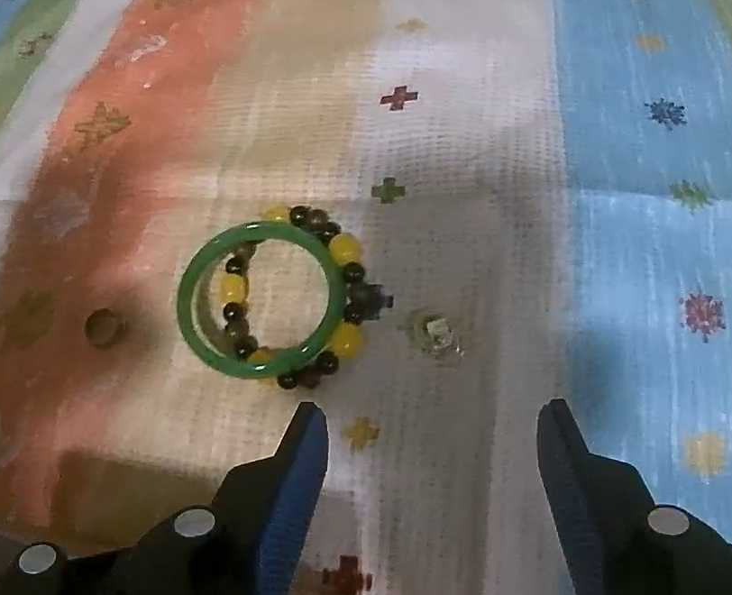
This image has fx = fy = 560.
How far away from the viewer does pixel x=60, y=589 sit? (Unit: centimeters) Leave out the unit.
6.5
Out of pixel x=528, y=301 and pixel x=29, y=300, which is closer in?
pixel x=528, y=301
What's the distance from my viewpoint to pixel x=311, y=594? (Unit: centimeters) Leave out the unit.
19.2
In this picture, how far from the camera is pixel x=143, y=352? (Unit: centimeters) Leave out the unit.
24.4
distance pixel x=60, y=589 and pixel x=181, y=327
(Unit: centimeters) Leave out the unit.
16.7
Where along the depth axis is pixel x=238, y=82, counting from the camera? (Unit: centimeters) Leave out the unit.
30.6
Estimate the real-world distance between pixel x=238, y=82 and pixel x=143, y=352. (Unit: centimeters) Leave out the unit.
16.6
